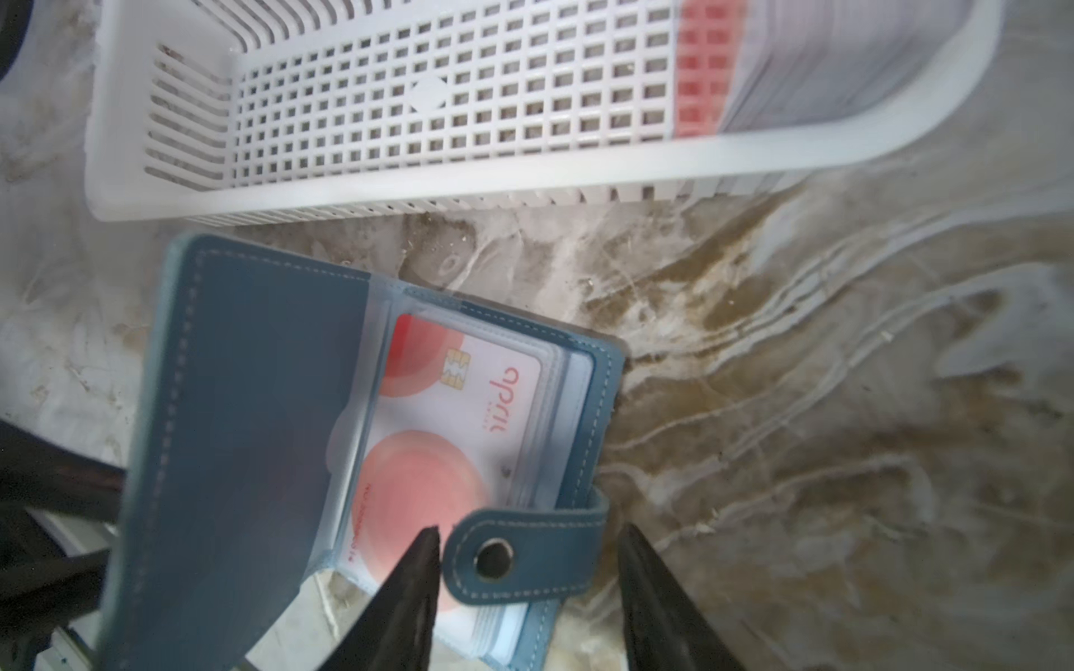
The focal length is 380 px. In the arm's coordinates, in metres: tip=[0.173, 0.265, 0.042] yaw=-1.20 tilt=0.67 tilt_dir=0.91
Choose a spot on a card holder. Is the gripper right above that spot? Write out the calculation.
Card holder: at (255, 406)
Spot straight below the gripper: (524, 548)
Error right in the image ≈ -0.058 m
Error up in the image ≈ 0.033 m
Image right, in the arm's axes = (cos(yaw), sin(yaw)) = (cos(-1.20), sin(-1.20)) = (0.362, -0.932)
Image up, in the arm's axes = (-sin(yaw), cos(yaw)) = (0.932, 0.362)
Move = error right * image right + error up * image up = -0.058 * (0.362, -0.932) + 0.033 * (0.932, 0.362) = (0.010, 0.066) m
Goal = tip + move = (0.173, 0.265) + (0.010, 0.066) = (0.183, 0.331) m
Length of the move = sqrt(0.010^2 + 0.066^2) = 0.067 m
Lined up (within 0.02 m)? 0.067 >= 0.02, so no
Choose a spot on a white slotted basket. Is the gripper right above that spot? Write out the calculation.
White slotted basket: at (524, 191)
Spot straight below the gripper: (524, 548)
Error right in the image ≈ 0.006 m
Error up in the image ≈ 0.079 m
Image right, in the arm's axes = (cos(yaw), sin(yaw)) = (cos(-1.20), sin(-1.20)) = (0.362, -0.932)
Image up, in the arm's axes = (-sin(yaw), cos(yaw)) = (0.932, 0.362)
Move = error right * image right + error up * image up = 0.006 * (0.362, -0.932) + 0.079 * (0.932, 0.362) = (0.076, 0.023) m
Goal = tip + move = (0.173, 0.265) + (0.076, 0.023) = (0.249, 0.288) m
Length of the move = sqrt(0.076^2 + 0.023^2) = 0.079 m
Lined up (within 0.02 m)? 0.079 >= 0.02, so no
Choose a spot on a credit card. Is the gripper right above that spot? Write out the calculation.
Credit card: at (465, 406)
Spot straight below the gripper: (524, 548)
Error right in the image ≈ -0.027 m
Error up in the image ≈ 0.031 m
Image right, in the arm's axes = (cos(yaw), sin(yaw)) = (cos(-1.20), sin(-1.20)) = (0.362, -0.932)
Image up, in the arm's axes = (-sin(yaw), cos(yaw)) = (0.932, 0.362)
Move = error right * image right + error up * image up = -0.027 * (0.362, -0.932) + 0.031 * (0.932, 0.362) = (0.019, 0.036) m
Goal = tip + move = (0.173, 0.265) + (0.019, 0.036) = (0.192, 0.301) m
Length of the move = sqrt(0.019^2 + 0.036^2) = 0.041 m
Lined up (within 0.02 m)? 0.041 >= 0.02, so no
